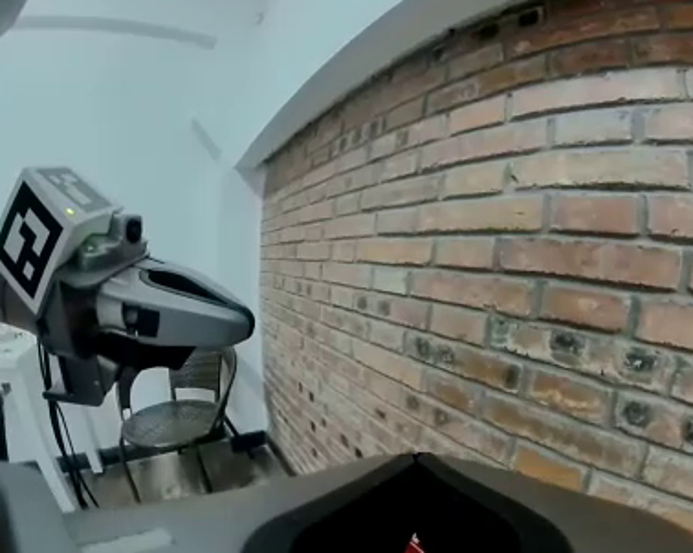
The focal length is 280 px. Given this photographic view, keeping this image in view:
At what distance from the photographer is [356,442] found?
2.176 ft

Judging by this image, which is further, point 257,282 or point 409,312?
point 257,282

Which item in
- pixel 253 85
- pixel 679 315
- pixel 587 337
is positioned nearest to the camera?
pixel 679 315

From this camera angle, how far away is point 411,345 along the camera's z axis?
0.50 metres

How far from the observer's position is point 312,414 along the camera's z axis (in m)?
0.89

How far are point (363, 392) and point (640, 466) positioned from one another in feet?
1.86

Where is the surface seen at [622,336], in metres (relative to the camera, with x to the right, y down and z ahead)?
(0.306, 0.058, 0.207)

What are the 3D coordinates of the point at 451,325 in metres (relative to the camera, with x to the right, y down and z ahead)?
(0.171, 0.078, 0.424)

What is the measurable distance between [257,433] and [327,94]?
1538 millimetres

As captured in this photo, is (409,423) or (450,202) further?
(409,423)

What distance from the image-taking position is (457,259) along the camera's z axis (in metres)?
0.42

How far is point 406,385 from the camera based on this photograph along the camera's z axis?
20.15 inches

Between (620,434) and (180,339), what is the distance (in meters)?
0.45

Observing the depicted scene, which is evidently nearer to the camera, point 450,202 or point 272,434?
point 450,202

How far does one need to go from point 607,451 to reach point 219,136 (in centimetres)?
162.4

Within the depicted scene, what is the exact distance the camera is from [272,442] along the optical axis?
135.3cm

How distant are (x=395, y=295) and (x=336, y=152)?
0.47 metres

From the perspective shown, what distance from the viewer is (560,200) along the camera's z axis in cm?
28.4

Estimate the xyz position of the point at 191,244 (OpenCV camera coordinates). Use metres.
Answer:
(-0.713, -0.158, 1.274)

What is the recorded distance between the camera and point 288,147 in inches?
44.02

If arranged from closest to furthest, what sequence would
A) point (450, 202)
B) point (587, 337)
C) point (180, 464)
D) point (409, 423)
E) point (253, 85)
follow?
point (587, 337) → point (450, 202) → point (409, 423) → point (253, 85) → point (180, 464)

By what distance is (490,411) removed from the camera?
347 mm

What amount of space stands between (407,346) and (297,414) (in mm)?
716
